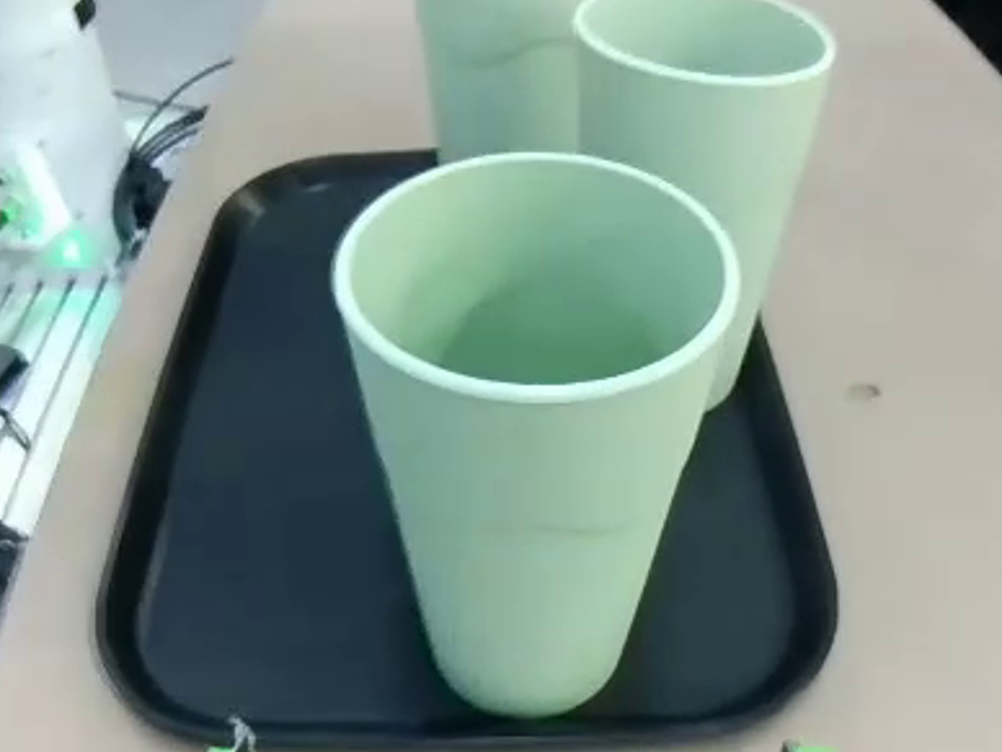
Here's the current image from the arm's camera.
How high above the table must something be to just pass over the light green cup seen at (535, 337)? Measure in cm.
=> 16.1cm
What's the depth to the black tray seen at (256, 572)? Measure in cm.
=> 33.5cm
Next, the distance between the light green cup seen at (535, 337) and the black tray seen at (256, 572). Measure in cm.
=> 14.3cm
